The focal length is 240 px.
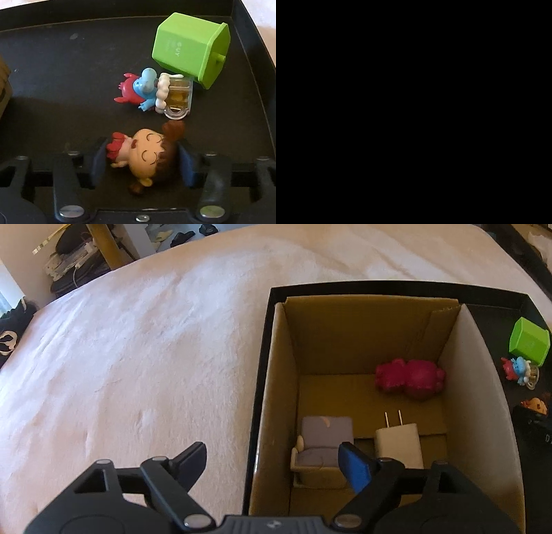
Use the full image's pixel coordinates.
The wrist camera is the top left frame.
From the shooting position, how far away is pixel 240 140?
167mm

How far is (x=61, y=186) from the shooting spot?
72 mm

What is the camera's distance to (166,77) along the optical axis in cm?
18.1

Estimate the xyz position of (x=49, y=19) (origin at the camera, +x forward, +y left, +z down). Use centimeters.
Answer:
(27.7, 11.6, -11.7)

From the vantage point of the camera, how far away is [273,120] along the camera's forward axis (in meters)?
0.164

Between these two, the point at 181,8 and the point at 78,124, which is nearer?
the point at 78,124

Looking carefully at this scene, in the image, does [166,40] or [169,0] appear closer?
[166,40]

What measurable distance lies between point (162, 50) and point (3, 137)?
0.156 meters

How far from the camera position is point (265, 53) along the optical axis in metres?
0.175

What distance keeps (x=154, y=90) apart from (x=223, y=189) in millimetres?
119

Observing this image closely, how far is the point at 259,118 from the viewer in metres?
0.176

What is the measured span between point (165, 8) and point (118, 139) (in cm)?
19.2

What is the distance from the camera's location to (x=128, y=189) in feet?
0.504

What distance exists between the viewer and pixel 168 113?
17.8cm

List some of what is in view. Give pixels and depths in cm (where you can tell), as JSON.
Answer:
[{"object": "clear mug", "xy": [178, 98]}, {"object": "tipped green bin", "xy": [192, 54], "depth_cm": 17.2}, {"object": "girl figurine", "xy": [147, 156], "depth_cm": 12.3}]

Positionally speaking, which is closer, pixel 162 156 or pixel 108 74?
pixel 162 156

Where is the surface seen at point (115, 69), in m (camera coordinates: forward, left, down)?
(0.220, 0.021, -0.040)

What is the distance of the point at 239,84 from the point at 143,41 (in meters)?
0.107
